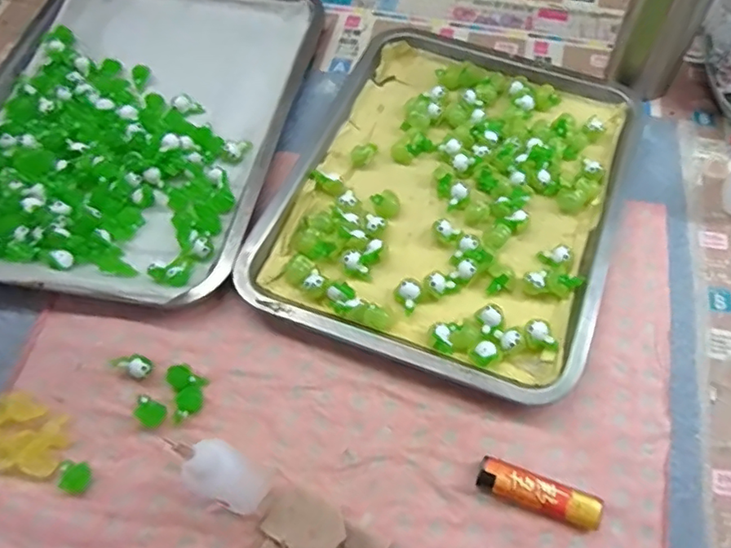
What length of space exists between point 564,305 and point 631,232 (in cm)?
9.3

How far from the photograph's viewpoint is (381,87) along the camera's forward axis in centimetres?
52.2

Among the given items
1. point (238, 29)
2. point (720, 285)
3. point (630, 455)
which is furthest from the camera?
point (238, 29)

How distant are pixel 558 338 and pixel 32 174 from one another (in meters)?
0.437

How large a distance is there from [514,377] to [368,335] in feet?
0.351

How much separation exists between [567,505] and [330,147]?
1.096 ft

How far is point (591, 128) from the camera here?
462 millimetres

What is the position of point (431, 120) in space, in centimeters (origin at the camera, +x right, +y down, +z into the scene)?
(6.0, -13.6, 48.9)

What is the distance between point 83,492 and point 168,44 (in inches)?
16.16

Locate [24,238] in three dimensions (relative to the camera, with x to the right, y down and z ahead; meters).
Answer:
(-0.255, -0.027, 0.468)

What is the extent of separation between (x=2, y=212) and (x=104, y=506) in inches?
9.69

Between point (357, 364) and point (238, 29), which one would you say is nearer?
point (357, 364)

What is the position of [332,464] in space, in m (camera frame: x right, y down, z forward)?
(-0.019, 0.125, 0.372)

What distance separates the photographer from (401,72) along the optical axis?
0.535 m

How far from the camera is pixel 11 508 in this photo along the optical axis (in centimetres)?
38.7

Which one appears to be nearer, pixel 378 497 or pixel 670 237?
pixel 378 497

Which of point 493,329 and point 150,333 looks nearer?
point 493,329

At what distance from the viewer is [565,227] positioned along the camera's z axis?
438 mm

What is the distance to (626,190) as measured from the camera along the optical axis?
44.9 cm

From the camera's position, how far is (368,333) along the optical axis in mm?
395

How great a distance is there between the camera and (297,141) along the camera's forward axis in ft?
1.682

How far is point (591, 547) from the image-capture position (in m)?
0.328

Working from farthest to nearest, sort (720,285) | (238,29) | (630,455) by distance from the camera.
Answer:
(238,29)
(720,285)
(630,455)
